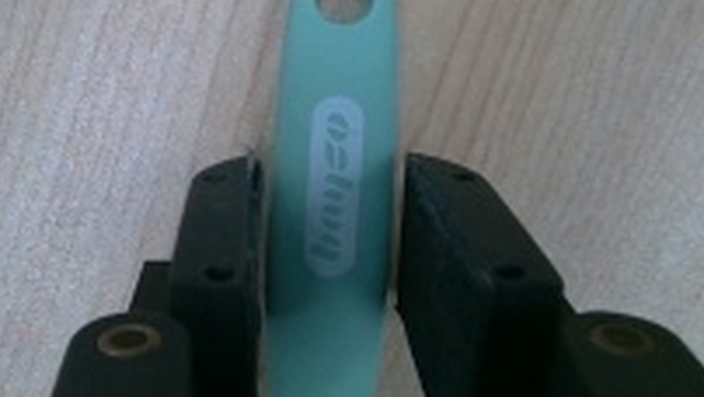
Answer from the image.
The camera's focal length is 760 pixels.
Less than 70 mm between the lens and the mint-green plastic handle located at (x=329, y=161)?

Nope.

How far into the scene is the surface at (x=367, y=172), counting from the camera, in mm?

Approx. 91 mm.

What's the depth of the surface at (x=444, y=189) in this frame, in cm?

Approx. 8.7 cm.

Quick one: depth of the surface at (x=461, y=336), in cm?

Approx. 7.9 cm.

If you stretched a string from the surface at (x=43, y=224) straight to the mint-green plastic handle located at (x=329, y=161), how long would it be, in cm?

Approx. 4.7 cm.

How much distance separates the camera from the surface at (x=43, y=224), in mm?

Approx. 108 mm.

